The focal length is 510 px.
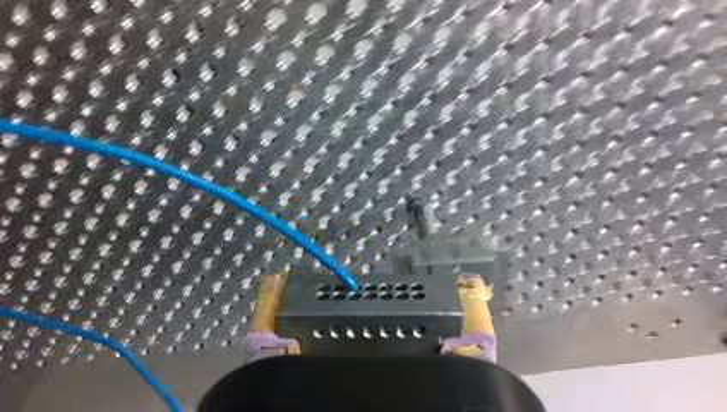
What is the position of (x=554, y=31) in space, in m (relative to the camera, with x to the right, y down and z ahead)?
(0.093, -0.093, 0.256)

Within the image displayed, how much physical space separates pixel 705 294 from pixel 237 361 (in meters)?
0.328

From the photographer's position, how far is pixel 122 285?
33.9 centimetres

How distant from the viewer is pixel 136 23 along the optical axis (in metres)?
0.252

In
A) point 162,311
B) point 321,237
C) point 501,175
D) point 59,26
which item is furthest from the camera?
point 162,311

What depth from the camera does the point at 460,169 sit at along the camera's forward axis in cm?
29.6

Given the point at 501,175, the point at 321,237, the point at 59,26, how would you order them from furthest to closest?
the point at 321,237, the point at 501,175, the point at 59,26

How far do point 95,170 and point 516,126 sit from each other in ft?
0.780

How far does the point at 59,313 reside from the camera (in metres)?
0.352

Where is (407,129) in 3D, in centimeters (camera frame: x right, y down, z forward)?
(2.3, -5.0, 28.3)

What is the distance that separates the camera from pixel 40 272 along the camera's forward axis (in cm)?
33.5

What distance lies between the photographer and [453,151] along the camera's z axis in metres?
0.290

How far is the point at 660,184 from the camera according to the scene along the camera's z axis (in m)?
0.304

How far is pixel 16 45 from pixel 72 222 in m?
0.104

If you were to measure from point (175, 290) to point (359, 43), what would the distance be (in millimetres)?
200

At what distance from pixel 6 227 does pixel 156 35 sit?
0.161 m

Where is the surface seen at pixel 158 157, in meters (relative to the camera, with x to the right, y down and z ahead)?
(-0.116, -0.035, 0.289)

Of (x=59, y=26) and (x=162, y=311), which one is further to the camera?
(x=162, y=311)

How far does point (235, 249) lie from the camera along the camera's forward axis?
325mm

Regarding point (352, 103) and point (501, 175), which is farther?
point (501, 175)

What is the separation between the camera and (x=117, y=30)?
254 millimetres

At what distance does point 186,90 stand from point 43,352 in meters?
0.237
